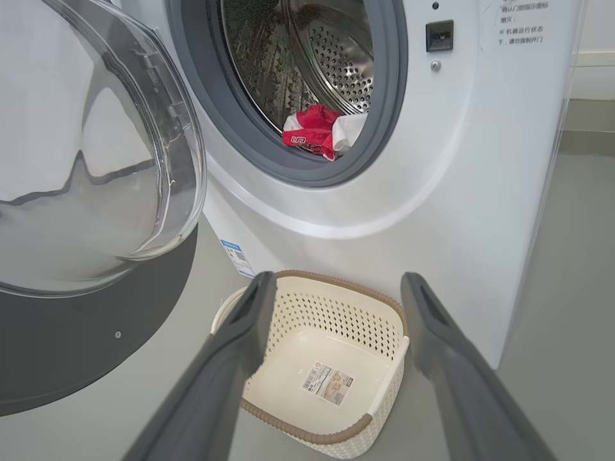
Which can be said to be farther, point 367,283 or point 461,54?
point 367,283

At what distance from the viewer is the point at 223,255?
2.977 ft

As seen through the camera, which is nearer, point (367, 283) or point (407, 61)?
point (407, 61)

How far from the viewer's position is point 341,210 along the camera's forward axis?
44.6cm

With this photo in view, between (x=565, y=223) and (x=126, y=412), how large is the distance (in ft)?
3.248

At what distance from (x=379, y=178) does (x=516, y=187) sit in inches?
5.85

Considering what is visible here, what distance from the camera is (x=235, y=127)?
499mm

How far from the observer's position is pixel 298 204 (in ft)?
1.626

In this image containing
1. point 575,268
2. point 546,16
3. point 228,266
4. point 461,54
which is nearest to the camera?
point 546,16

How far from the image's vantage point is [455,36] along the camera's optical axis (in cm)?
25.1

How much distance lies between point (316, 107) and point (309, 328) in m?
0.396

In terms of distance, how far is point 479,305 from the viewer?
37.4 centimetres

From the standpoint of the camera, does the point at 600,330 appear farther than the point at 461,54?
Yes

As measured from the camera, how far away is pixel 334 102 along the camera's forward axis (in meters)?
0.537

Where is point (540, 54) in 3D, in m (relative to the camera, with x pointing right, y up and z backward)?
(0.160, 0.122, -0.210)

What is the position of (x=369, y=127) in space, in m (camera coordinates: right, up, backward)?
(0.067, 0.110, -0.342)

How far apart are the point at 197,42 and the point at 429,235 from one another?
39.8 centimetres

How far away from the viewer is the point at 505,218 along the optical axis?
0.290 metres

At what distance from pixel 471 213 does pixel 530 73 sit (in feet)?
0.430

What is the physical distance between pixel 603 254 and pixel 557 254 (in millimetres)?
83

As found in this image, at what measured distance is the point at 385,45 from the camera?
28.4 cm

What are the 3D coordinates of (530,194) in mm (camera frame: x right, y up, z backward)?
(196, 32, -265)

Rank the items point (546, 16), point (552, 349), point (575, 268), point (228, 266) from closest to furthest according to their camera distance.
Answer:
point (546, 16), point (552, 349), point (575, 268), point (228, 266)
